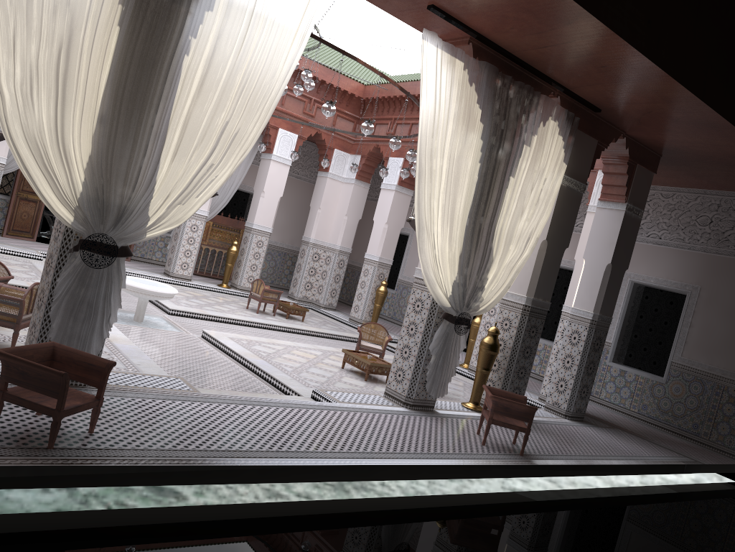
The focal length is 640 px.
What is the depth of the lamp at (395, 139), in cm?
385.1
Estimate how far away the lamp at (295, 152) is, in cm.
584.5
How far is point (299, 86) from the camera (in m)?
4.724
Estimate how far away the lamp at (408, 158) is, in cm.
506.2
